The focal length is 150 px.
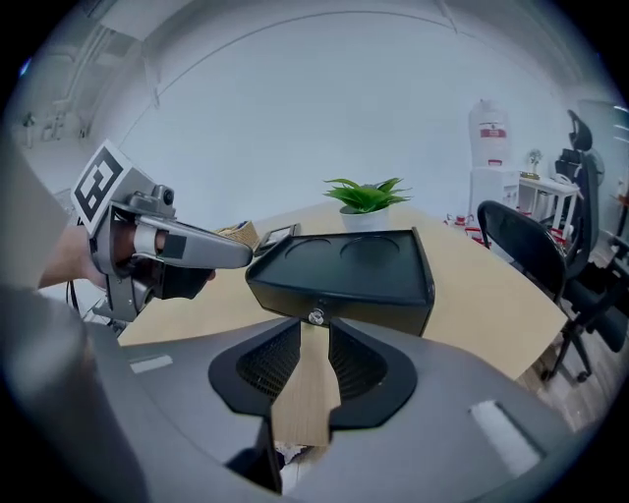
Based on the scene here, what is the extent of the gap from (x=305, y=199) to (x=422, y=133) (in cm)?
90.7

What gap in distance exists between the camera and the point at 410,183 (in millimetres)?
859

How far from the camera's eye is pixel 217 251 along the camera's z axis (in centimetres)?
11.7

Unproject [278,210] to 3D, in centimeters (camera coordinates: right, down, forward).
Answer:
(-25.1, -24.3, 96.2)

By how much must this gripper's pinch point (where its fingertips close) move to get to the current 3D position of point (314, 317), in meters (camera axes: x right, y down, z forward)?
(0.004, 0.033, 0.063)

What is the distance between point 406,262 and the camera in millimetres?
158

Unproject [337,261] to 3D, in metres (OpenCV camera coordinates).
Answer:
(0.029, 0.020, 0.200)

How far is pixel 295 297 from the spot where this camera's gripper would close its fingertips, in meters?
0.076

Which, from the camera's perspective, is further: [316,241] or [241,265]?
[316,241]

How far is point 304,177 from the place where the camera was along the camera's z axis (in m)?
0.868

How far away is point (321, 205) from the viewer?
0.841 m

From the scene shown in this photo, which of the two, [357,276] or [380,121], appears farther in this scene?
[380,121]

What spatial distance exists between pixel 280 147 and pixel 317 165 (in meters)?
0.252

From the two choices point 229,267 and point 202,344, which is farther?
point 229,267

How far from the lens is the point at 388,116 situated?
677 millimetres

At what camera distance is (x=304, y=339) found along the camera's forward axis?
17.9 cm

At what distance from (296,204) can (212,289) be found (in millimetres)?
731

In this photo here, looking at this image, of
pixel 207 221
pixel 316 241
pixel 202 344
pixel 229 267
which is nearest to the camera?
pixel 202 344

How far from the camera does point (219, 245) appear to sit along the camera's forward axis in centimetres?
11.8

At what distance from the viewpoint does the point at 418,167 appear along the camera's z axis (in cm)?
80.7

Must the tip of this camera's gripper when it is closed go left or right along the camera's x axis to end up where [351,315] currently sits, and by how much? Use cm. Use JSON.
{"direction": "right", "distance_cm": 4.5}

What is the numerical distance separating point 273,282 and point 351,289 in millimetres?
104

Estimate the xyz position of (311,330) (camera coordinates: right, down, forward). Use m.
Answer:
(-0.007, 0.115, 0.189)

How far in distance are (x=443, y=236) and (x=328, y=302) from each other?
321 mm

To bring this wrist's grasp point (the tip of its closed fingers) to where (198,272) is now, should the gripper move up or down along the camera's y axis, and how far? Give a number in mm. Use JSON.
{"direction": "up", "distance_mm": 26}

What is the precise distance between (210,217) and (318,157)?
34.58 inches

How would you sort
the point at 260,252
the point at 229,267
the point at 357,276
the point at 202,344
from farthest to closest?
the point at 260,252 > the point at 357,276 > the point at 229,267 > the point at 202,344
